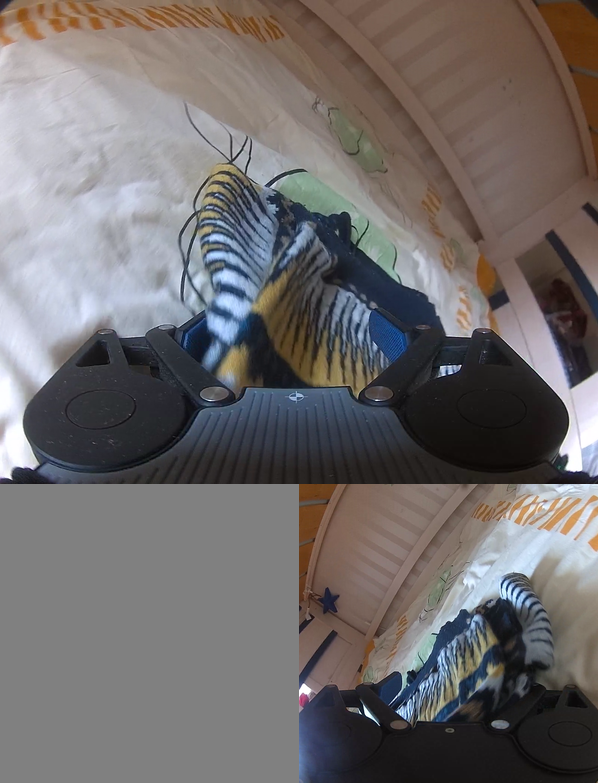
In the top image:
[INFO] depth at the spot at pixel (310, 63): 0.72 meters
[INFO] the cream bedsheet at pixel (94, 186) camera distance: 0.11 meters
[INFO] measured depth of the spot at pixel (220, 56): 0.32 meters
